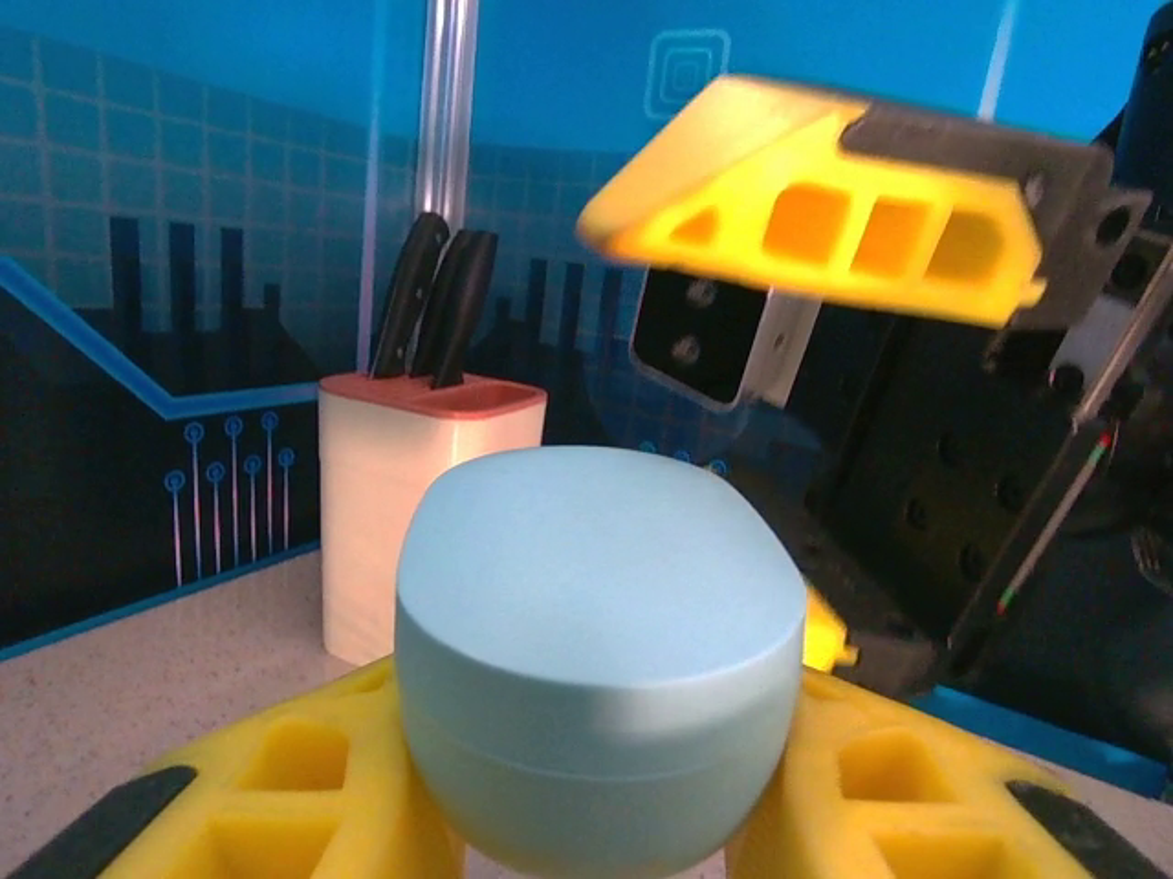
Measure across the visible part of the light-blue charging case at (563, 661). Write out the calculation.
True span ≈ 3.6 cm
Edge pixels: (397, 657), (800, 668)
Span in pixels = √((800 − 397)² + (668 − 657)²) = 403 px
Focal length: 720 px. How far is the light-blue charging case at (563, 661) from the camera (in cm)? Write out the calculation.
Depth = focal length × true span ÷ span in pixels = 720 × 3.6 ÷ 403 = 6.4 cm
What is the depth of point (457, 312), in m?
0.51
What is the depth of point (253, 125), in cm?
58.4
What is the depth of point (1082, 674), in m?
0.55
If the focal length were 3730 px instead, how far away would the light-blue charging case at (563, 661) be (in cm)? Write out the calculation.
Depth = focal length × true span ÷ span in pixels = 3730 × 3.6 ÷ 403 = 33.3 cm
